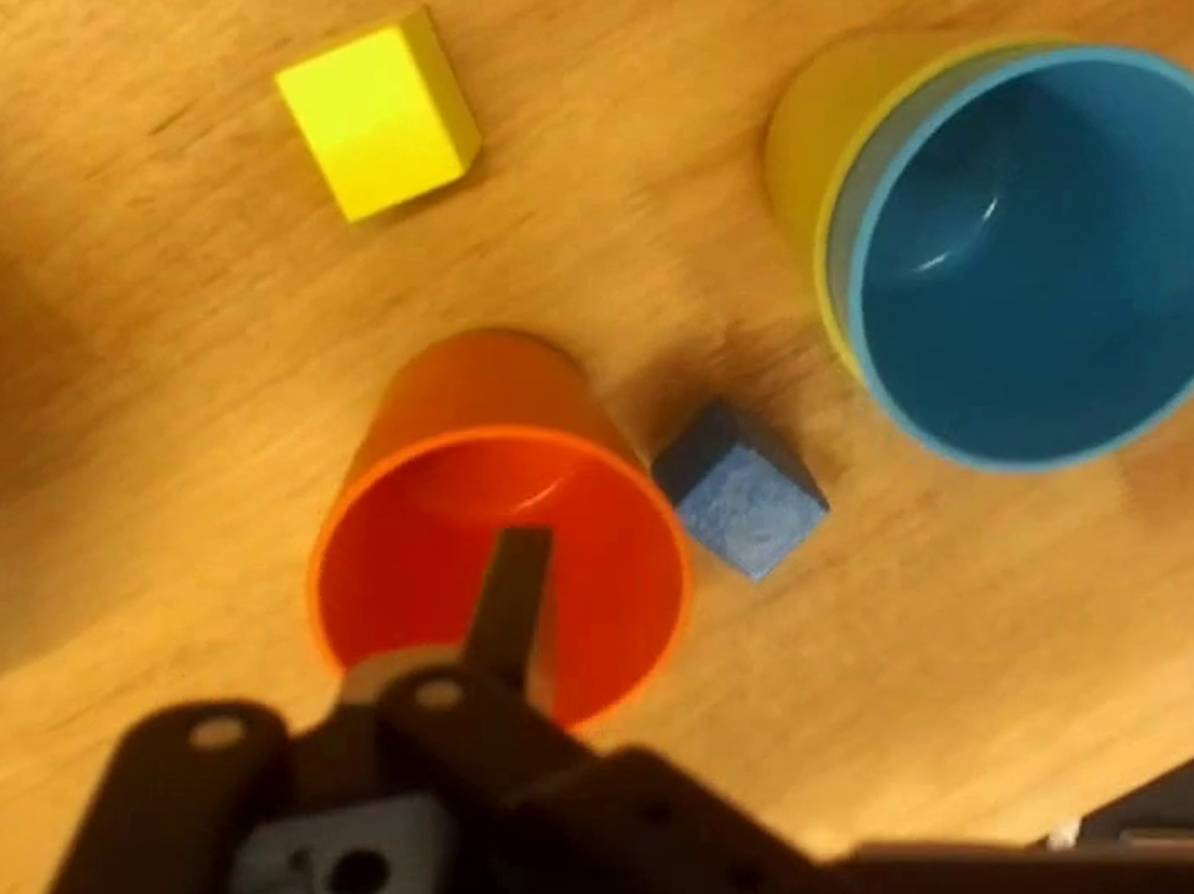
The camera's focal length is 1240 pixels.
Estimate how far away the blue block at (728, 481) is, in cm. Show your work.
Actual size ≈ 4.3 cm
Endpoints: (679, 432), (795, 548)
Apparent size = sqrt((795 - 679)^2 + (548 - 432)^2) = 164 px
Depth = focal length * actual size / apparent size = 1240 * 4.3 / 164 = 32.5 cm
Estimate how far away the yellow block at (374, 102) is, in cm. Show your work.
Actual size ≈ 3.5 cm
Endpoints: (347, 38), (416, 199)
Apparent size = sqrt((416 - 347)^2 + (199 - 38)^2) = 175 px
Depth = focal length * actual size / apparent size = 1240 * 3.5 / 175 = 24.8 cm
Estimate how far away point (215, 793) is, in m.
0.10
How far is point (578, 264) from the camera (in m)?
0.31
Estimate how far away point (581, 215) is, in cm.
30.6
